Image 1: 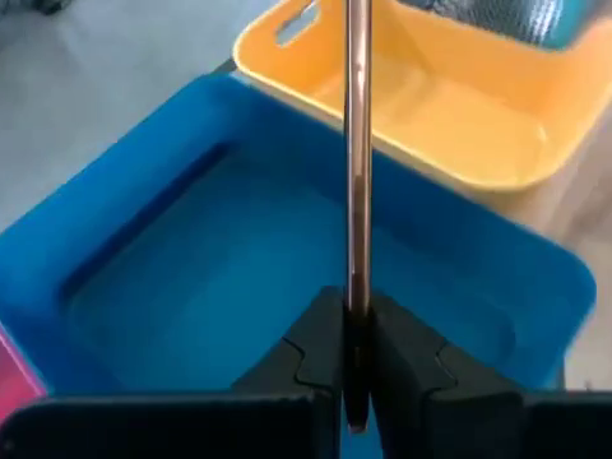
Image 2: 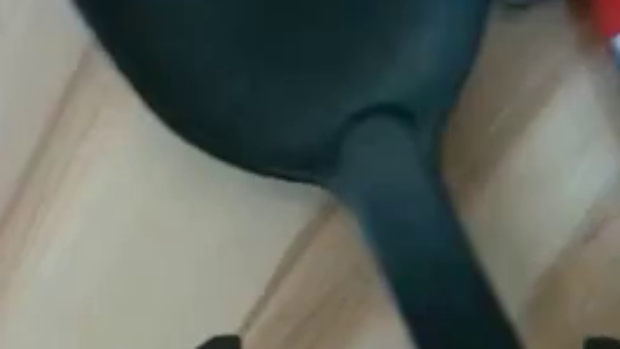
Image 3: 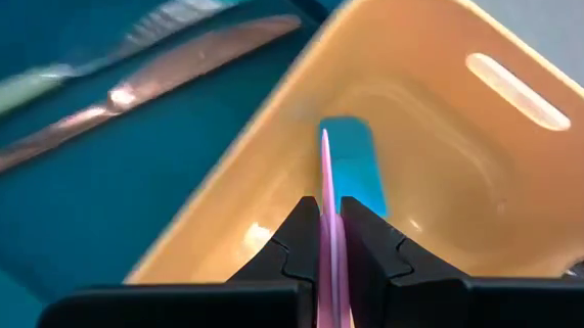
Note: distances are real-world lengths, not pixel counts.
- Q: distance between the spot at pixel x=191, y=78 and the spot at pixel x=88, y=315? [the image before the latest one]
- 5.6 cm
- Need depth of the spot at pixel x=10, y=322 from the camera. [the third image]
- 20.8 cm
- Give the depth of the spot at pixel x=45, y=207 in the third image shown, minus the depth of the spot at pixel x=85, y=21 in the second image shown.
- 6.4 cm
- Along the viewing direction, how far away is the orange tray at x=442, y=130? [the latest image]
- 17.9 cm
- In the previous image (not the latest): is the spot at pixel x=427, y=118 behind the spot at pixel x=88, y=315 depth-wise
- nope
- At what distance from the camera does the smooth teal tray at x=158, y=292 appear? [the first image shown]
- 26.9 cm
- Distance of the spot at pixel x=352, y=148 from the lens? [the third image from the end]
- 9.1 cm
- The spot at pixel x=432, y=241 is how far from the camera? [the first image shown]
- 23.6 cm
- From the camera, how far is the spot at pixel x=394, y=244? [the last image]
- 7.3 cm
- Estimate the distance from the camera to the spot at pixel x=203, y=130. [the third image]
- 19.8 cm
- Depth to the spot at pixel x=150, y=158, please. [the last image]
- 20.1 cm
